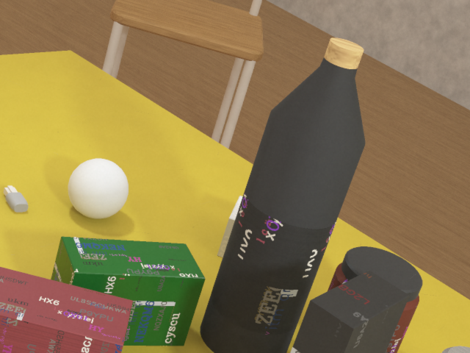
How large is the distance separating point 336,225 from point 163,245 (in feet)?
1.274

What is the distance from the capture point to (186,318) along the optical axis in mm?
872

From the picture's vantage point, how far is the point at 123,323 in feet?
2.508

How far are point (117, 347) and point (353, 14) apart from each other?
421.8 cm

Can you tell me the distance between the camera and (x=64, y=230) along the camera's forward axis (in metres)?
1.014

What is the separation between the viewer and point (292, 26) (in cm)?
482.9

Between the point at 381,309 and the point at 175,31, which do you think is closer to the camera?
the point at 381,309

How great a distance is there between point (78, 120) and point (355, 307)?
0.686 metres

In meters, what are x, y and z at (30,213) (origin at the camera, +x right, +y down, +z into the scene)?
(-0.222, 0.040, 1.025)

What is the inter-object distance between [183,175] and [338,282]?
0.365m

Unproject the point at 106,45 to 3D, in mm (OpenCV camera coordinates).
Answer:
(-509, -515, 3739)

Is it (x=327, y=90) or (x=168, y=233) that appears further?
(x=168, y=233)

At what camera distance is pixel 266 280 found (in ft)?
2.780

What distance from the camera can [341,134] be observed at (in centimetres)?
79.7

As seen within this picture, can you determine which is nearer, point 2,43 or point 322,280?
point 322,280

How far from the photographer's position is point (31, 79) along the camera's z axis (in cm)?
136.3

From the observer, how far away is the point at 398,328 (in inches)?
35.75

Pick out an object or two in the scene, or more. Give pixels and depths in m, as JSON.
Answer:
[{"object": "plug", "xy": [15, 199], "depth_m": 1.019}, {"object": "ball", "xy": [98, 188], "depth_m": 1.016}]
